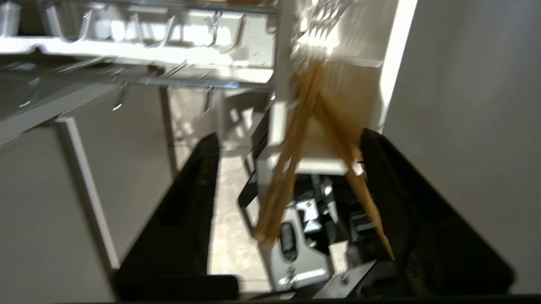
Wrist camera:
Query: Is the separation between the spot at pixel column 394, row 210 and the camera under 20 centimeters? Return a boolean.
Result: true
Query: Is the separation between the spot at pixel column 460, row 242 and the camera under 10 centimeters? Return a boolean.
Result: true
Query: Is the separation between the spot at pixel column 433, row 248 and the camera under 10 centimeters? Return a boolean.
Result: true
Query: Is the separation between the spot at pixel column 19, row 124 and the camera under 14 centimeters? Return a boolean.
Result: false
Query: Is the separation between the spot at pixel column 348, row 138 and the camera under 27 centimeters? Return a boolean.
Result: true
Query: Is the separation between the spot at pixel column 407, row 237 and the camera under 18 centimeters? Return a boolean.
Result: true
